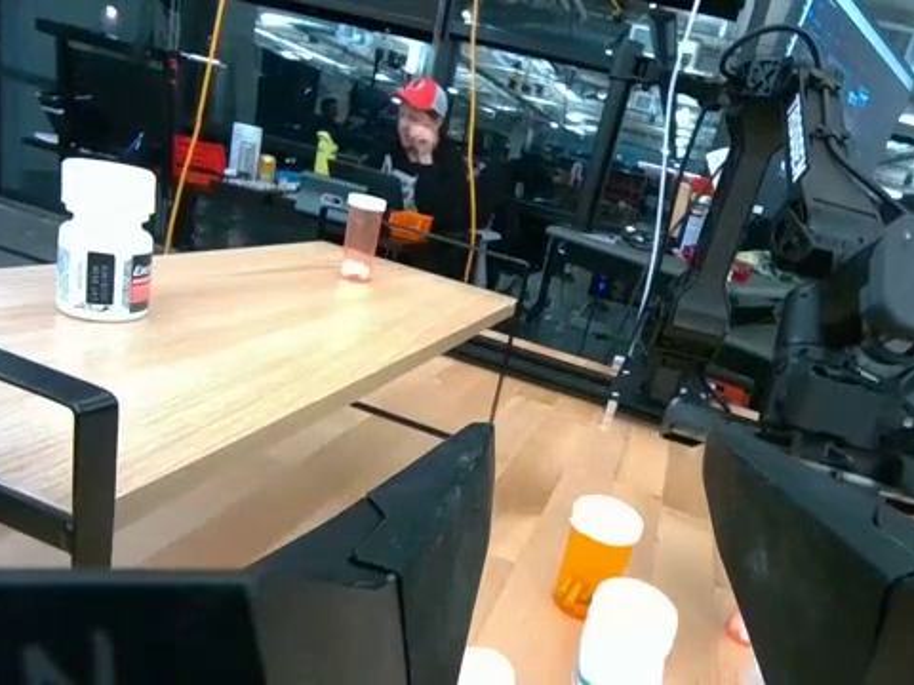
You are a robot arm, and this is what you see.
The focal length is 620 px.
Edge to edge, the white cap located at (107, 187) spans 1 in.
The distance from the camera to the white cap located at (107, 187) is 10 in.
